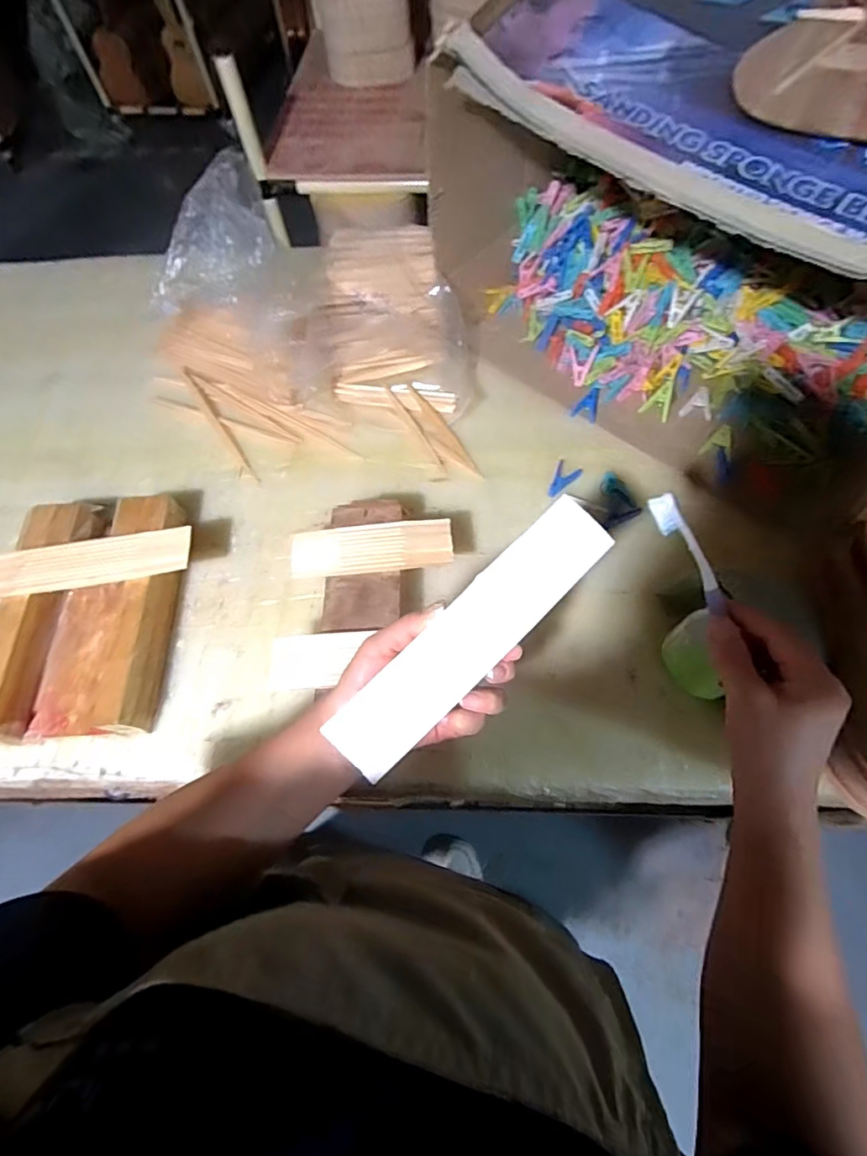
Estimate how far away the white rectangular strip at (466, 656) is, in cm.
37.6
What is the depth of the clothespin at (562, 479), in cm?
67.7
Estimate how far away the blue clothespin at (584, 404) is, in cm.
72.9
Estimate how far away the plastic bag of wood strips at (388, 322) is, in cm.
75.2
